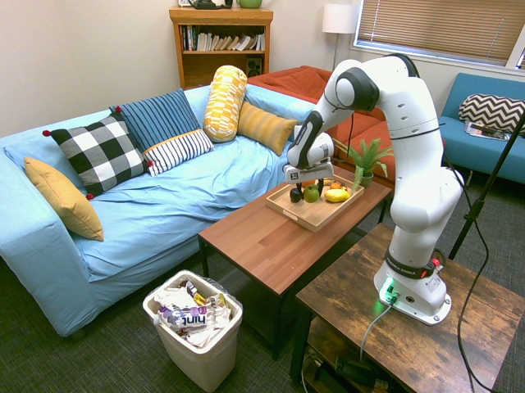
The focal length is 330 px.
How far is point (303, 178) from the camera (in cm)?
134.2
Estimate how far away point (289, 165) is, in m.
1.324
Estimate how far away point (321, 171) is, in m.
1.331
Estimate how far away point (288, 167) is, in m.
1.326
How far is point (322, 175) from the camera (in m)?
1.342
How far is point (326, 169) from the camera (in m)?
1.329
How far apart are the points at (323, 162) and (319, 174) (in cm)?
6.5
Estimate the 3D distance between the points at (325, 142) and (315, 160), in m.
0.077
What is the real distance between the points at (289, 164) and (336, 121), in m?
0.353
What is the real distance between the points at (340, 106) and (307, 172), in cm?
41.2
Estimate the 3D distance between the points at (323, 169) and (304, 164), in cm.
21.8
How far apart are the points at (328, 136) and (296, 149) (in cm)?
13.9
